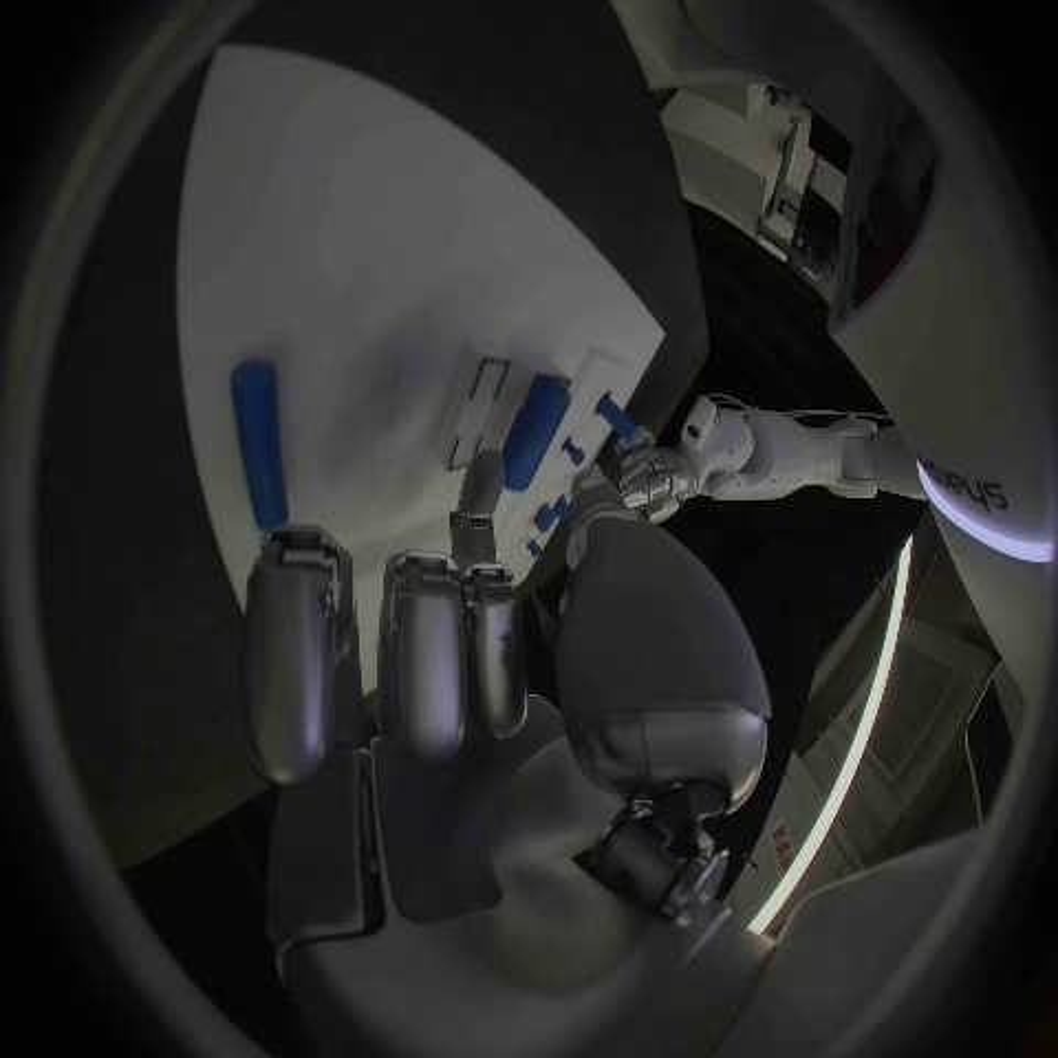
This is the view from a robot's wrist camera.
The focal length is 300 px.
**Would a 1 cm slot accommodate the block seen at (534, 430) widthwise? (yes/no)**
no

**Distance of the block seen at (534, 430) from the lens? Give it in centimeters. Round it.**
about 16 cm

